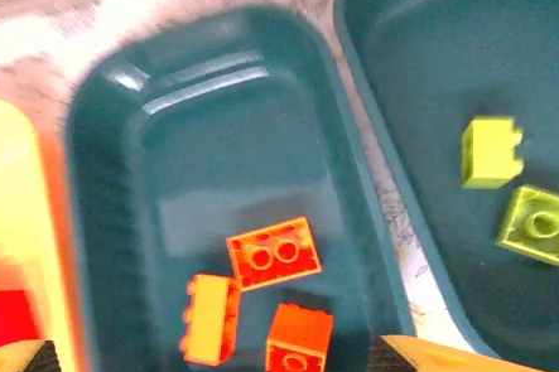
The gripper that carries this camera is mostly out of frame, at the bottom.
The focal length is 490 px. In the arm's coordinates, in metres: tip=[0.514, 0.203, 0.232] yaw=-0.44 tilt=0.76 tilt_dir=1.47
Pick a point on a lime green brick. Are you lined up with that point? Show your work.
Lime green brick: pixel (543, 227)
Going straight down, the gripper lands at: (318, 324)
Error right in the image ≈ 0.119 m
Error up in the image ≈ 0.046 m
Image right, in the arm's axes = (cos(yaw), sin(yaw)) = (cos(-0.44), sin(-0.44)) = (0.905, -0.426)
Image up, in the arm's axes = (-sin(yaw), cos(yaw)) = (0.426, 0.905)
Move = error right × image right + error up × image up = 0.119 × (0.905, -0.426) + 0.046 × (0.426, 0.905) = (0.127, -0.009) m
Target = tip + move = (0.514, 0.203) + (0.127, -0.009) = (0.641, 0.194) m
Distance to move = √(0.127² + (-0.009)²) = 0.127 m
Lined up (within 0.02 m)? 0.127 ≥ 0.02, so no
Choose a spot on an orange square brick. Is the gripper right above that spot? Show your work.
Orange square brick: pixel (271, 255)
Going straight down, the gripper lands at: (318, 324)
Error right in the image ≈ -0.024 m
Error up in the image ≈ 0.039 m
Image right, in the arm's axes = (cos(yaw), sin(yaw)) = (cos(-0.44), sin(-0.44)) = (0.905, -0.426)
Image up, in the arm's axes = (-sin(yaw), cos(yaw)) = (0.426, 0.905)
Move = error right × image right + error up × image up = -0.024 × (0.905, -0.426) + 0.039 × (0.426, 0.905) = (-0.005, 0.046) m
Target = tip + move = (0.514, 0.203) + (-0.005, 0.046) = (0.509, 0.249) m
Distance to move = √((-0.005)² + 0.046²) = 0.046 m
Lined up (within 0.02 m)? 0.046 ≥ 0.02, so no
